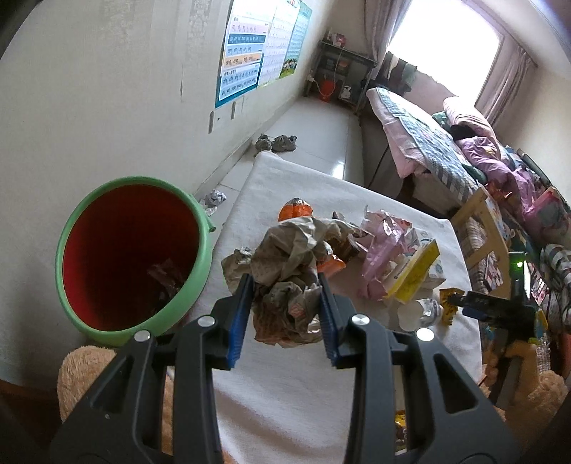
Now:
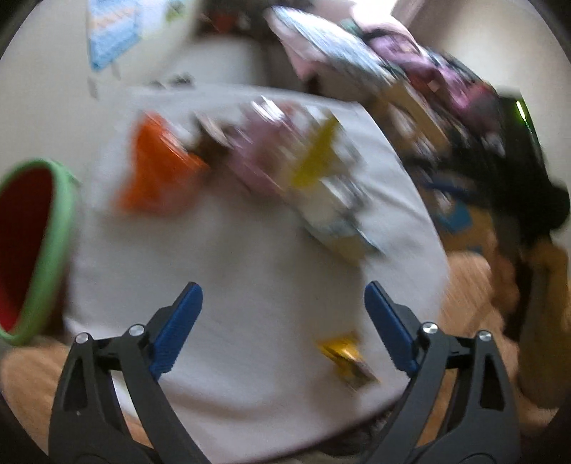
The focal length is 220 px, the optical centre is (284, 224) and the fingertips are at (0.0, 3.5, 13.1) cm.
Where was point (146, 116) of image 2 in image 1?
[298, 203]
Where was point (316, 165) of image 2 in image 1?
[414, 282]
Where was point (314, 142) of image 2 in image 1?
[415, 260]
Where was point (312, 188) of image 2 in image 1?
[409, 301]
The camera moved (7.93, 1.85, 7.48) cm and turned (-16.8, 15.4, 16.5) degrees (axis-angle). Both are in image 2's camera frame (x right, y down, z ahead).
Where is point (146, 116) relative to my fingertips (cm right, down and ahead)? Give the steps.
In image 1: (298, 203)
Lens distortion: too large to triangulate
Estimated depth ≈ 19.4 cm
Right of the camera ≈ -15.9 cm
Down from the camera ≈ -12.3 cm
From the fingertips = (right, down, depth) - fingertips = (-15.9, -12.3, 19.4) - (0.0, 3.5, 13.1) = (-15.9, -15.8, 6.3) cm
Between the fingers? no
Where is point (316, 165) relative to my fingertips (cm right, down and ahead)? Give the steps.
In image 1: (414, 282)
Lens distortion: too large to triangulate
Estimated depth ≈ 24.0 cm
Right of the camera ≈ 3.5 cm
Down from the camera ≈ -6.6 cm
From the fingertips = (right, down, depth) - fingertips = (3.5, -6.6, 24.0) - (0.0, 3.5, 13.1) = (3.5, -10.1, 10.9) cm
Between the fingers? no
